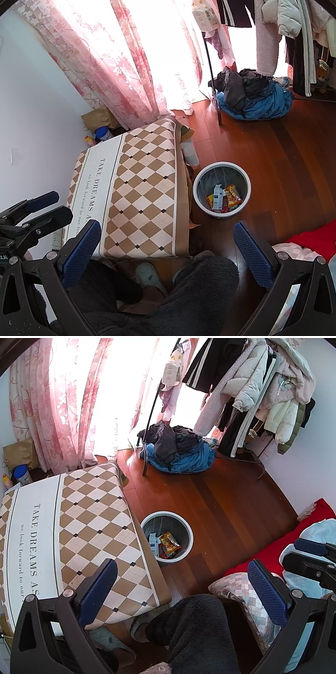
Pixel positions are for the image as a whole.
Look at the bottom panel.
Can you estimate how far pixel (113, 450) is from pixel (253, 520) (inches)? Reply in plain English.

The direct distance between pixel (253, 520) and pixel (113, 450) works out to 53.5 in.

Can you estimate how far the checked pillow at (240, 591) is from the pale blue carton at (154, 542) (inches)? Reply in plain English.

The direct distance between the pale blue carton at (154, 542) and the checked pillow at (240, 591) works out to 20.5 in.

Can you estimate how far pixel (75, 440) is from the round pale-rimmed wastebasket at (166, 538) (inches)? Reply in plain English.

The direct distance between the round pale-rimmed wastebasket at (166, 538) and pixel (75, 440) works out to 37.3 in.

Can you estimate how far the brown-and-cream diamond-check cloth at (98, 524) is from pixel (255, 605) (inches)? Reply in plain English.

The direct distance between pixel (255, 605) and the brown-and-cream diamond-check cloth at (98, 524) works out to 23.1 in.

